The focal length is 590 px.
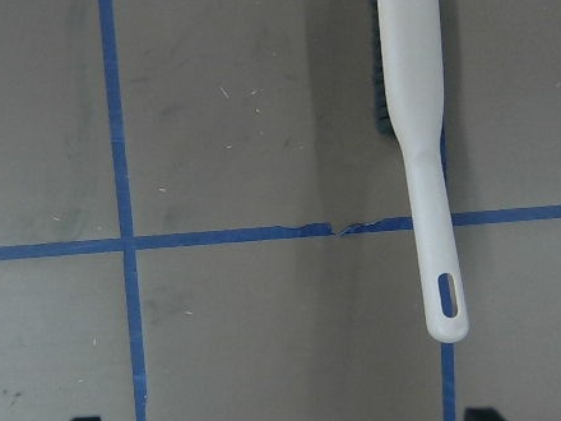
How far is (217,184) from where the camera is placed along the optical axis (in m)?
0.437

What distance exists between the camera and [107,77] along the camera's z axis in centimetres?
42.1

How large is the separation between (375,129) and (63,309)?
0.883 ft

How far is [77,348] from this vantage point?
437mm

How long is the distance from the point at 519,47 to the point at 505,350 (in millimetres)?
229

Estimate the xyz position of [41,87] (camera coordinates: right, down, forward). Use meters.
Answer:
(-0.173, -0.089, 0.417)

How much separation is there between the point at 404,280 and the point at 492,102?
147mm

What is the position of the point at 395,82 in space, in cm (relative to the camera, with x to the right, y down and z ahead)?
(7.5, -8.4, 39.5)

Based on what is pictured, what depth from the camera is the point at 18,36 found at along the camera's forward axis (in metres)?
0.412

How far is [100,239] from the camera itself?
0.431m

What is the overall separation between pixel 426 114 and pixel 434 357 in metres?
0.193

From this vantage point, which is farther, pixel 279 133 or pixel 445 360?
pixel 445 360

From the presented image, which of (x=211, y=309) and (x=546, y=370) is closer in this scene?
(x=211, y=309)

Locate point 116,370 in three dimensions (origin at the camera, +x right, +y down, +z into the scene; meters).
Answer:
(-0.124, 0.122, 0.442)

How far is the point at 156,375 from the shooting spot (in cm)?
44.5

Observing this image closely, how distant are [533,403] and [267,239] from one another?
0.248m

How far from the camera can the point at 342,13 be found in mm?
435

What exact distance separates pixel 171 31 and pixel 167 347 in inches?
9.24

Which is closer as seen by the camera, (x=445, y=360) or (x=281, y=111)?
(x=281, y=111)

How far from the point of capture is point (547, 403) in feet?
1.577

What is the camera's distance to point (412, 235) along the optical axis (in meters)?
0.456
